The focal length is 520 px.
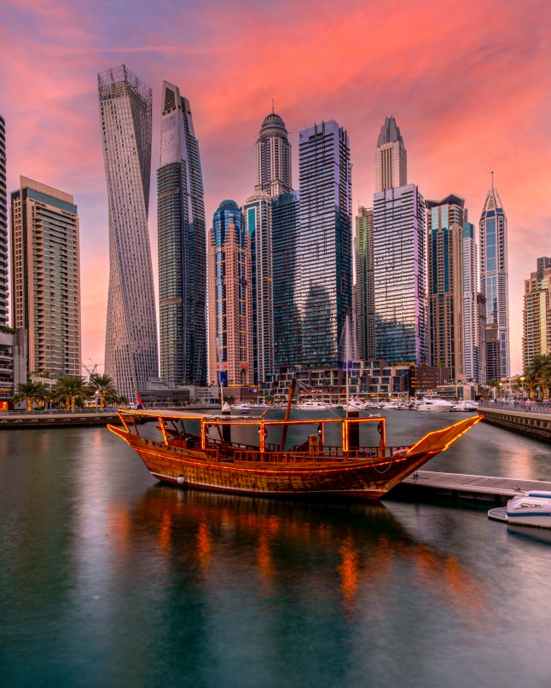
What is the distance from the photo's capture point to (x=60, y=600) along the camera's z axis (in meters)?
20.0

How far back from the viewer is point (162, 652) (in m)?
16.0

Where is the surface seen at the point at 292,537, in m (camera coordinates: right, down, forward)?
(0.87, 9.89, 26.66)

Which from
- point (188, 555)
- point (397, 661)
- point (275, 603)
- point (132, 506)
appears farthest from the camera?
point (132, 506)

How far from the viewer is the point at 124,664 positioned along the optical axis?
15.4m

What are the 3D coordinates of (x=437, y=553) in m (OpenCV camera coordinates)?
(7.39, 9.58, 24.08)

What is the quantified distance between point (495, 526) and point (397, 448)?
28.4 feet

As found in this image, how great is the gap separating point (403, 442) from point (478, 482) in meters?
36.7

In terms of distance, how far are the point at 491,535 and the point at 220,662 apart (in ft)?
53.6

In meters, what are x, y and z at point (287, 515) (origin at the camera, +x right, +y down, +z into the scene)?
(0.70, 10.11, 30.72)

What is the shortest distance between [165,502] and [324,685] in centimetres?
2338

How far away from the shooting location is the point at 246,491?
34.5 meters

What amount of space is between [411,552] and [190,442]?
66.9 feet

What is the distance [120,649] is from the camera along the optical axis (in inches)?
638

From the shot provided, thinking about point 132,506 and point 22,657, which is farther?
point 132,506

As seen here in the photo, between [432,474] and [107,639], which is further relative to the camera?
[432,474]

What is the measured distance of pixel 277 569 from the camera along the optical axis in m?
22.4

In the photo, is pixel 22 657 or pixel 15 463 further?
pixel 15 463

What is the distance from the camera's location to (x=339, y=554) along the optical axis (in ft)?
79.1

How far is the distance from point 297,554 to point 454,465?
32.8 metres

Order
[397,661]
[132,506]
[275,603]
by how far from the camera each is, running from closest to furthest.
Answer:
[397,661]
[275,603]
[132,506]

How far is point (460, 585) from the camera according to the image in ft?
67.4

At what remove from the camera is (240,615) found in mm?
18247
